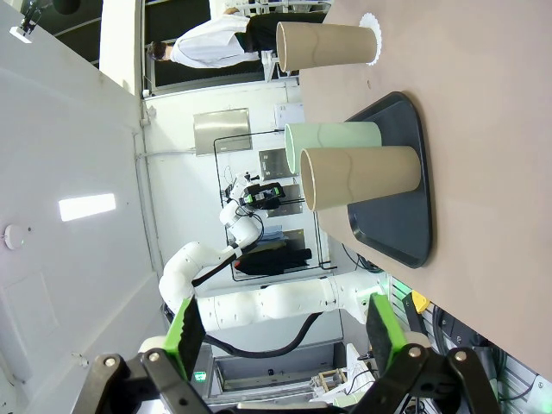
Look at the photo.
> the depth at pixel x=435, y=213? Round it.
39cm
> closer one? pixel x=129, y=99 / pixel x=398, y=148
pixel x=398, y=148
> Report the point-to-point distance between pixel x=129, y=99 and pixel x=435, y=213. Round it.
443cm
